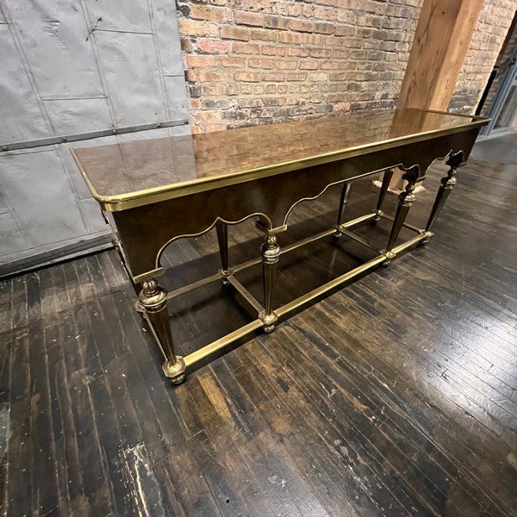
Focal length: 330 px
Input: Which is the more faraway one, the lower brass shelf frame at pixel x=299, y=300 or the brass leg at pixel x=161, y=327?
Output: The lower brass shelf frame.
